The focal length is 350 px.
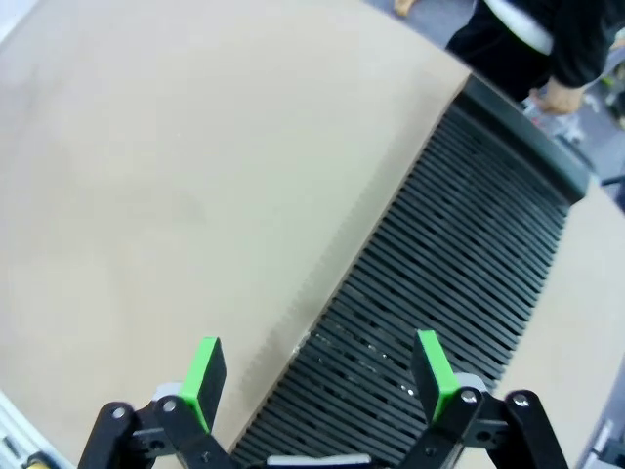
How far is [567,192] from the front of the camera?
12.07 inches

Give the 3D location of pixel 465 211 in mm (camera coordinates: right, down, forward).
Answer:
(138, -28, 299)

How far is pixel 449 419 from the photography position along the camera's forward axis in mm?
89

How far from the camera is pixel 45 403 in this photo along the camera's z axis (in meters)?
0.248

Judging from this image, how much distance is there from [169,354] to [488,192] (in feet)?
1.061

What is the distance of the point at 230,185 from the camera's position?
0.989ft

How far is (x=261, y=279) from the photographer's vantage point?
0.292 metres

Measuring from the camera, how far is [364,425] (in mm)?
261

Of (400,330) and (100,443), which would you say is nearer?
(100,443)

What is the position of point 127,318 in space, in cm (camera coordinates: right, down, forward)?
(-16.1, 6.6, 27.3)

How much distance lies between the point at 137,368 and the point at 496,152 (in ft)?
1.293

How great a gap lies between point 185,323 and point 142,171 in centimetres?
14.3

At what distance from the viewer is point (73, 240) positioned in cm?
27.6

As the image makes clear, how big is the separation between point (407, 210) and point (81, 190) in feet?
0.993

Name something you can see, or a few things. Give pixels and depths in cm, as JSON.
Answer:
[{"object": "rack", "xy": [449, 274], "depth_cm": 29.1}]

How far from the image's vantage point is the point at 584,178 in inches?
11.71

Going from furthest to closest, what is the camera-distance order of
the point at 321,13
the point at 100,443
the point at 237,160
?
the point at 321,13, the point at 237,160, the point at 100,443

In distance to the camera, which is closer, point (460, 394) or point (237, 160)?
point (460, 394)
